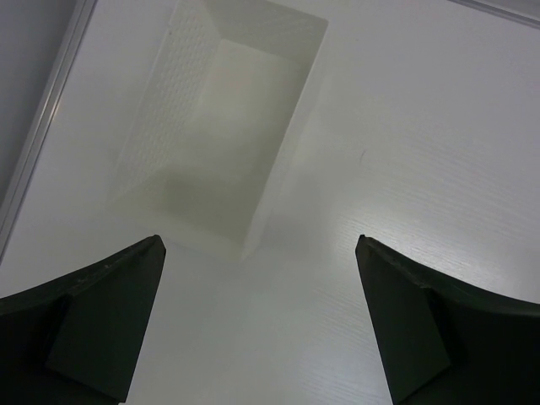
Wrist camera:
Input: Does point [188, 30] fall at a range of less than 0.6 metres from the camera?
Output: Yes.
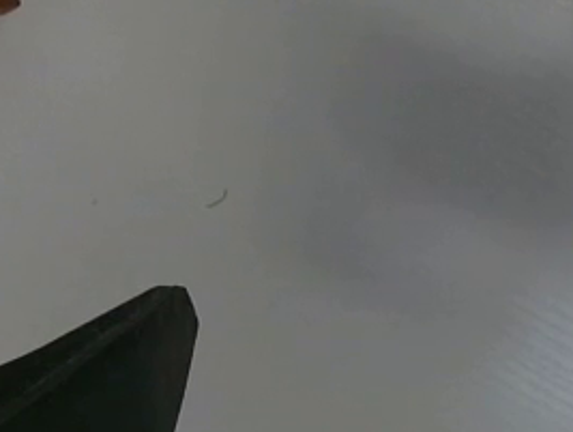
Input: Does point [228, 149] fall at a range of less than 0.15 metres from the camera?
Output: No.
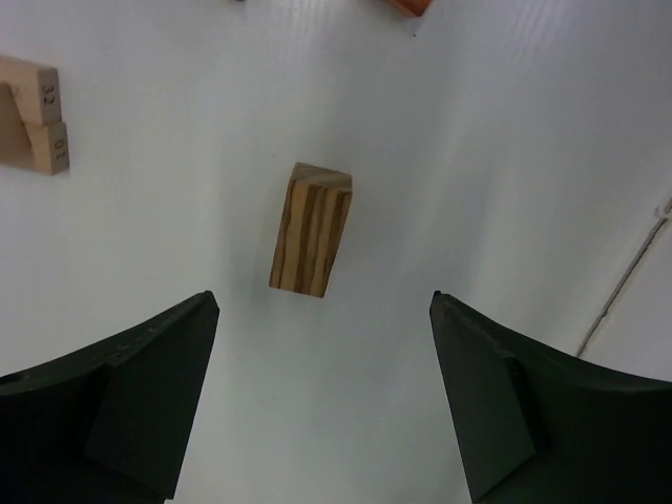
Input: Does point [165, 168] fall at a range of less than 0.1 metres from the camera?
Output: No.
